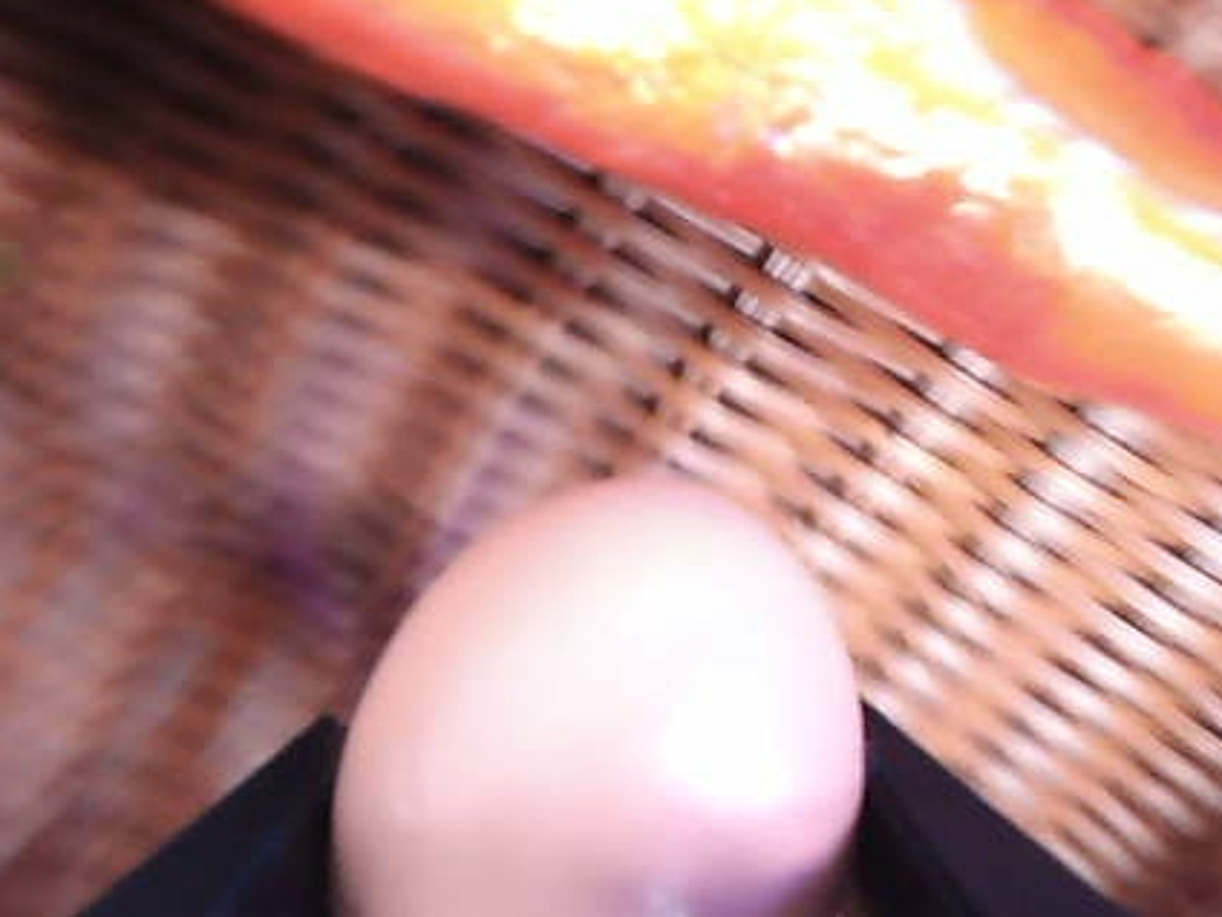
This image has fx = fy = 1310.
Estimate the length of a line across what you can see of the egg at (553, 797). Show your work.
Real size ≈ 3.8 cm
Opposite edges: (338, 797), (860, 797)
Size in the image = 860 − 338 = 522 px
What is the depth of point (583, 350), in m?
0.153
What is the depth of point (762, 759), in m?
0.086
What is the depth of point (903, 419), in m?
0.156
